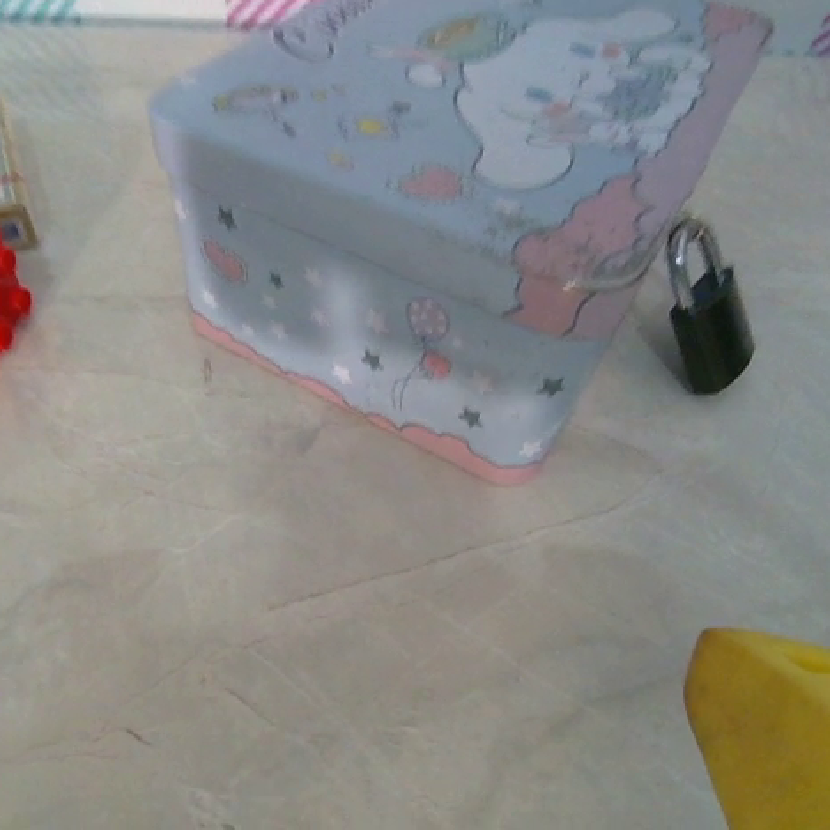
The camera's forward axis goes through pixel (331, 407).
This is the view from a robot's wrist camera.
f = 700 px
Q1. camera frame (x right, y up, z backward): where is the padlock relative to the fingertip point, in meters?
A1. (0.112, 0.063, -0.113)

